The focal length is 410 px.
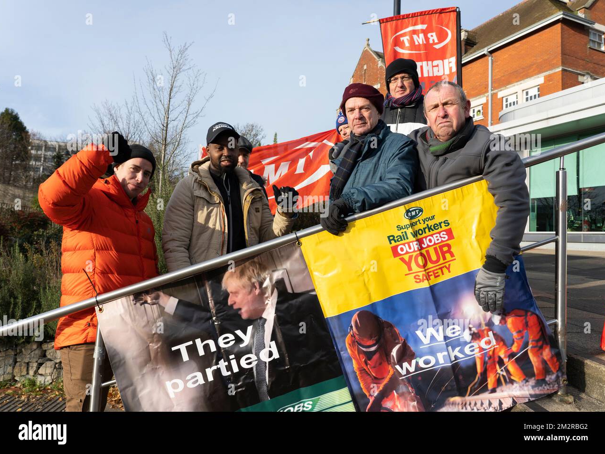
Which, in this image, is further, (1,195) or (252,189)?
(1,195)

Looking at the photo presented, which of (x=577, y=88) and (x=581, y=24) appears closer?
(x=577, y=88)

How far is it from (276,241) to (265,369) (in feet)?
2.40

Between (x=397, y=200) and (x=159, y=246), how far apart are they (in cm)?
424

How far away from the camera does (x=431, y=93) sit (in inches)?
98.0

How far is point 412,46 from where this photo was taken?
6.17 meters

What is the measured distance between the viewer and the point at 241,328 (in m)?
2.35

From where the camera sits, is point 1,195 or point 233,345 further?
point 1,195

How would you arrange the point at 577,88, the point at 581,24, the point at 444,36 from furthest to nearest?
the point at 581,24
the point at 577,88
the point at 444,36

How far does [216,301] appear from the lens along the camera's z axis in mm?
2366

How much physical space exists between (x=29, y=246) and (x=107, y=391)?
7599 millimetres

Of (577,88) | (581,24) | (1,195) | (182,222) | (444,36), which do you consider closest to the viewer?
(182,222)

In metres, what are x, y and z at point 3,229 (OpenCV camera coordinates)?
(-9.16, 0.06, 12.46)

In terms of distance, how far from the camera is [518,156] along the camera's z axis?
2.22 m

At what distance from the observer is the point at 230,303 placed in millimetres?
2366

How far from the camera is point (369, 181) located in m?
2.56

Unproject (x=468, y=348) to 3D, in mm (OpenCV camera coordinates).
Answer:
(957, 701, 2340)

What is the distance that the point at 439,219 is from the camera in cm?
240

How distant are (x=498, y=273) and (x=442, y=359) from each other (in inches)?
22.8

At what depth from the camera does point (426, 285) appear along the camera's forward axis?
235cm

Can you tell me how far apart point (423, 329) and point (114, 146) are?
2.11m

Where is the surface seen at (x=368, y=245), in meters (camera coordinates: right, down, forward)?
(0.38, 0.11, 2.35)

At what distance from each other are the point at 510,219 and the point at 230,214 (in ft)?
6.30
